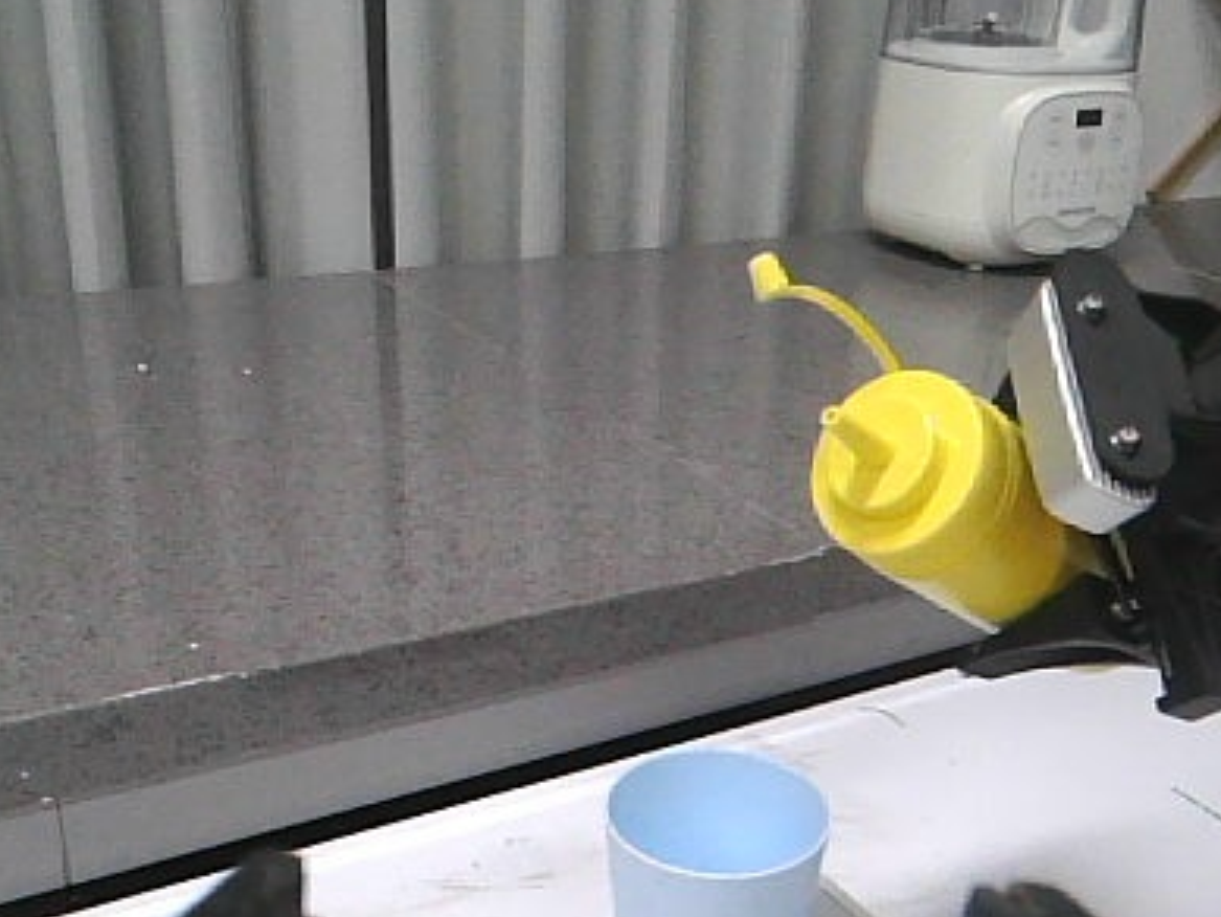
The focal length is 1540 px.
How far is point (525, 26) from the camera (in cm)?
124.9
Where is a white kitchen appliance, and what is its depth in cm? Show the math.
Position in the image: (1005, 124)
Edge pixels: (876, 95), (1134, 104)
Size in pixels = sqrt((1134 - 876)^2 + (104 - 95)^2) = 258 px
Real size: about 21.8 cm
Distance from the camera = focal length * real size / size in pixels = 1540 * 21.8 / 258 = 130.1 cm
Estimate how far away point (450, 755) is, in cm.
72.1
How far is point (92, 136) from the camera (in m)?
1.115
